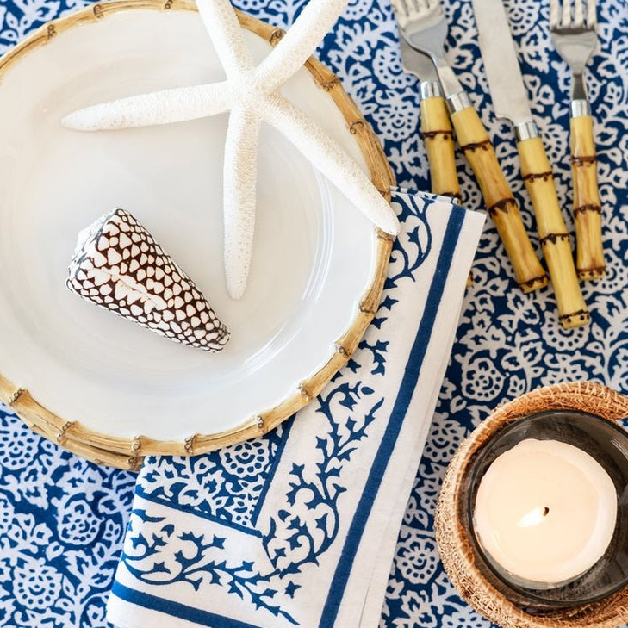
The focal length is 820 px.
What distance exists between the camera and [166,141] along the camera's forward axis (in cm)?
61

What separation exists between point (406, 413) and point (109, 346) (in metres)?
0.22

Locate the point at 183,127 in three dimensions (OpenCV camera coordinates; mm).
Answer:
(-97, -138, 607)

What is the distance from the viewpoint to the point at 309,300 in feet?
2.01

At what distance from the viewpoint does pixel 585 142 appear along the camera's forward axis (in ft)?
2.11

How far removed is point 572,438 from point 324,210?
0.78ft

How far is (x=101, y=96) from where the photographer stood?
2.00 feet

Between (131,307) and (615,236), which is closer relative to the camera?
(131,307)

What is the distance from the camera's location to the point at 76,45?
0.59 m

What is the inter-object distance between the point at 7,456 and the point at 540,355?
43 cm

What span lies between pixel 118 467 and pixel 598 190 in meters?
0.43

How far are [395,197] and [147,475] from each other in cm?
27

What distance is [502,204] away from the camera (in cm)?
64

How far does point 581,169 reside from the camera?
644 millimetres

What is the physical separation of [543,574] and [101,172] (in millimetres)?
414

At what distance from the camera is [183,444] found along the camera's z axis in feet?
1.93

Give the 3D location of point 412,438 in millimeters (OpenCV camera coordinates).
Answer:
(73, 92, 616)

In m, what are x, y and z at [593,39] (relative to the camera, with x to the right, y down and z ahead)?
(0.23, -0.22, 0.66)

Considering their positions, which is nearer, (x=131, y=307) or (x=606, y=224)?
(x=131, y=307)

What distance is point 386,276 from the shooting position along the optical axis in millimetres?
608
